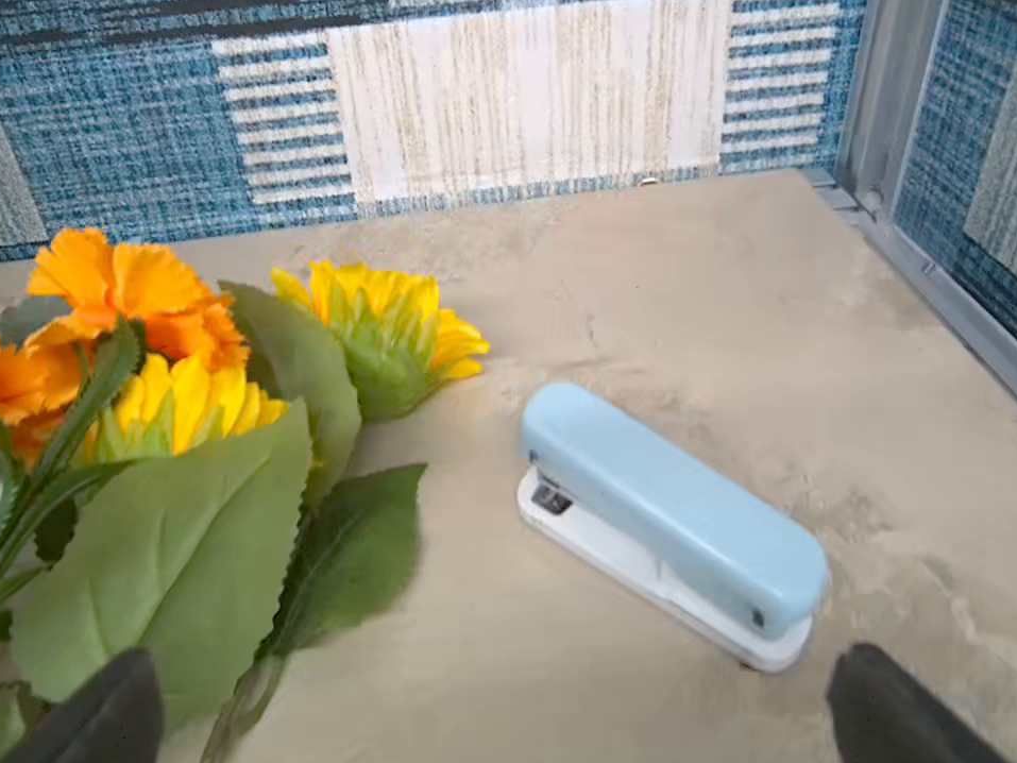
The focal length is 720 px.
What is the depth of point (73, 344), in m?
0.235
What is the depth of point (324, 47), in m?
0.444
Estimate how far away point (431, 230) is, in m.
0.443
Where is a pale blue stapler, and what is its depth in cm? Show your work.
Pixel: (672, 520)
Endpoints: (626, 587), (705, 464)
Apparent size = sqrt((705 - 626)**2 + (587 - 464)**2) = 146 px
Physical size ~ 4.9 cm
Depth = focal length * physical size / apparent size = 720 * 4.9 / 146 = 24.2 cm
